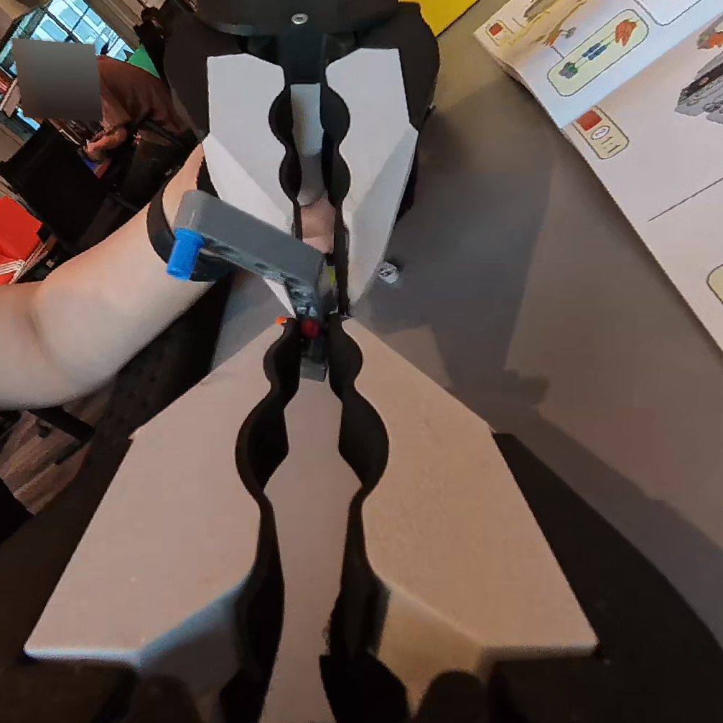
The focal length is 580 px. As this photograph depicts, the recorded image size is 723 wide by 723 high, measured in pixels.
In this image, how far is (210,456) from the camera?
3.51 inches

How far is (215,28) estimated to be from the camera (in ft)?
0.649

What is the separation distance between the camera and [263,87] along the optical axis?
0.182m

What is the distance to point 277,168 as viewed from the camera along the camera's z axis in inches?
6.37

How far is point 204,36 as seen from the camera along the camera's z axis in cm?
19.7

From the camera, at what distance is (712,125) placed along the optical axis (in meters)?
0.183

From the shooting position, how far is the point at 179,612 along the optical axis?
0.215 ft
